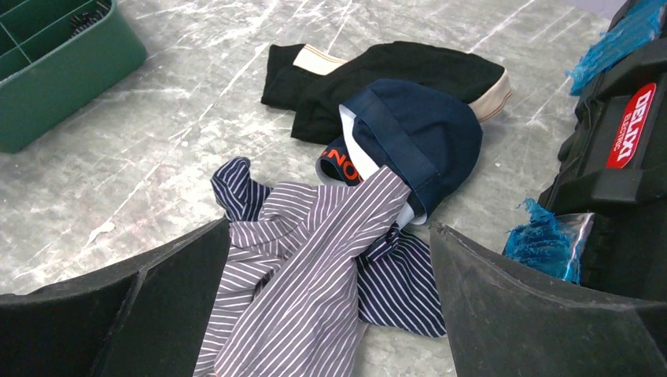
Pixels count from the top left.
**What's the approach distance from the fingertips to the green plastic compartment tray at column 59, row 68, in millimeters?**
262mm

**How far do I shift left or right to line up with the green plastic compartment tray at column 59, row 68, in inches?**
12.2in to the left

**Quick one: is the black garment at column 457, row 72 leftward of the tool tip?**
no

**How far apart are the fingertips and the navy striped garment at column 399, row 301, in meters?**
0.195m

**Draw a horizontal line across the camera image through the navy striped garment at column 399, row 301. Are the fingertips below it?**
no

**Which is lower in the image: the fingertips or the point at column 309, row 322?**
the point at column 309, row 322

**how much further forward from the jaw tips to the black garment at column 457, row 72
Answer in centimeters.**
23.4cm

